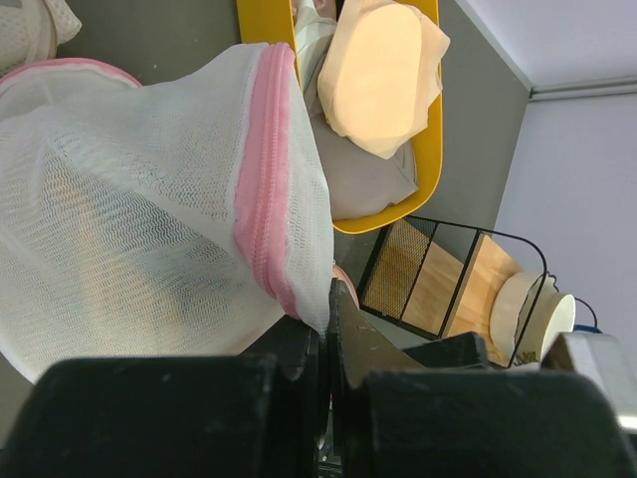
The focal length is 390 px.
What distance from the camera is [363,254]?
60.6cm

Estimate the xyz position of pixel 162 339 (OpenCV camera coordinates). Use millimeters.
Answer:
(-54, 33, 129)

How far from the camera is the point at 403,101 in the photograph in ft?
1.414

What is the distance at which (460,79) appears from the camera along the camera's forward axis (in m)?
0.689

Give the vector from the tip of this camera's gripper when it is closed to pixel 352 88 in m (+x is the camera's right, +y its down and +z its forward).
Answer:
(0.028, -0.169, 0.235)

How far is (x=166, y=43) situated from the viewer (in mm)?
372

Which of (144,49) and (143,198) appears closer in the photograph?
(143,198)

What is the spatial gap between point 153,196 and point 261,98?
1.61 inches

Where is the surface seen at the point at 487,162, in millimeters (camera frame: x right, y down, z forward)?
(337, -158, 798)

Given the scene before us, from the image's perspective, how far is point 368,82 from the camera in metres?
0.392

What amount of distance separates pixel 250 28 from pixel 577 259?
76.3cm

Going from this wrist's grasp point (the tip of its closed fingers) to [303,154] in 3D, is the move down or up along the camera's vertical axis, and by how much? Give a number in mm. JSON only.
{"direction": "up", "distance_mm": 42}

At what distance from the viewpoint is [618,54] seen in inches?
28.54

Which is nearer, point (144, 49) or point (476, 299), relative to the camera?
point (144, 49)

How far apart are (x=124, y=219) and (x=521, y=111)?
94.0cm

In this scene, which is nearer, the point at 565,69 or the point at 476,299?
the point at 476,299

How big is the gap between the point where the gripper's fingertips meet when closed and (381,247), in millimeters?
476

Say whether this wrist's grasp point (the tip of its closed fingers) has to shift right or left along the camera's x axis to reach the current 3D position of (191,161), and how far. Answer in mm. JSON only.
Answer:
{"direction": "left", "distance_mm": 37}

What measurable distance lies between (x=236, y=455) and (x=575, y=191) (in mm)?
967

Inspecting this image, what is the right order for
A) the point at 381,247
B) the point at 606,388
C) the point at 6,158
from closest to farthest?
the point at 6,158
the point at 606,388
the point at 381,247

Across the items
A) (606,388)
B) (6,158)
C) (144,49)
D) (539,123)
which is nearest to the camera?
(6,158)

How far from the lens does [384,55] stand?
1.270 feet

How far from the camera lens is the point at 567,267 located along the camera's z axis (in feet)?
2.627

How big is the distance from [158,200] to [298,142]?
0.139 feet

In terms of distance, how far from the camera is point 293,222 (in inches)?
3.70

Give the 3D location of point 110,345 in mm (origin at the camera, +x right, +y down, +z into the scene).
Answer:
(-70, 35, 127)

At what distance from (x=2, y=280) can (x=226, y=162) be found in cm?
8.3
